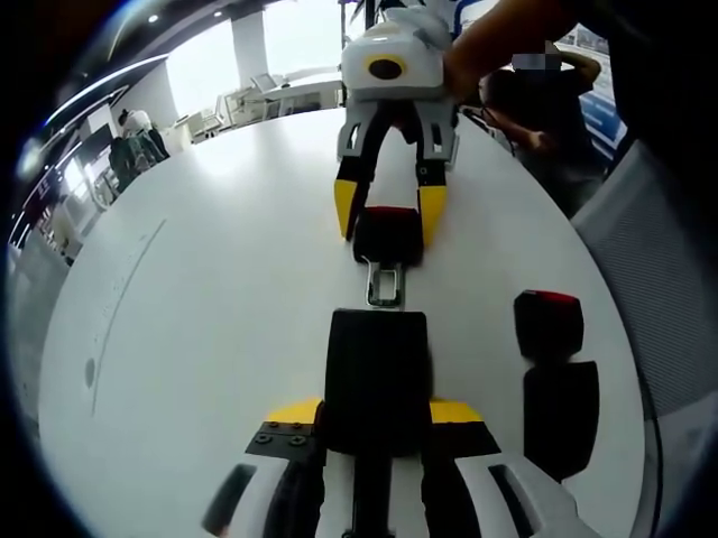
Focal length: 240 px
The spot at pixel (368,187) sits 8 inches from the camera.
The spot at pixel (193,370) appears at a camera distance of 5 inches.
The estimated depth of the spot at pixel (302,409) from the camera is 4 inches.
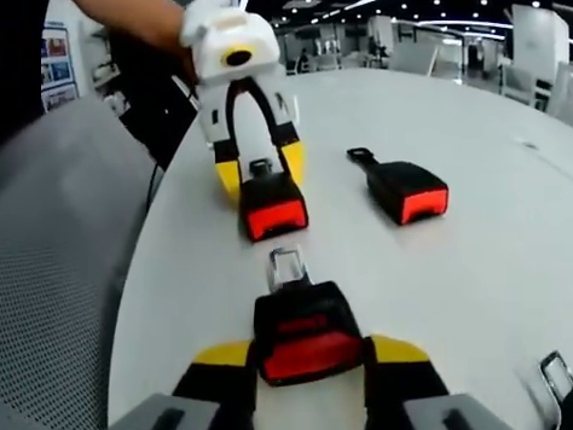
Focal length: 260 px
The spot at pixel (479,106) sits 20 inches from the camera.
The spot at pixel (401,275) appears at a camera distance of 6 inches.
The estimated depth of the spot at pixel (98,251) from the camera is 8 inches.
